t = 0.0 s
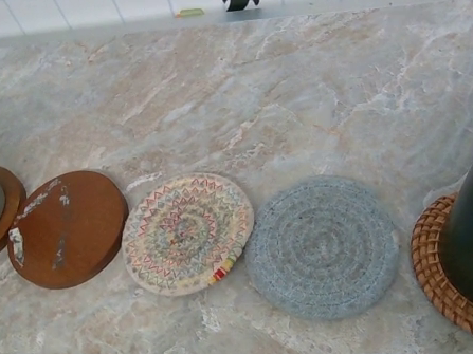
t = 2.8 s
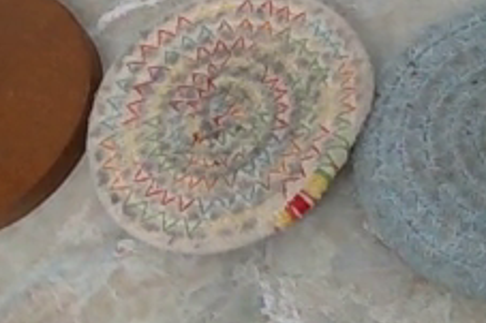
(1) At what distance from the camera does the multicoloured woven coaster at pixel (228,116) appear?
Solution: Approx. 298 millimetres.
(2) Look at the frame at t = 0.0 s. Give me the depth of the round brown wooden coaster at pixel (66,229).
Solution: Approx. 347 millimetres.
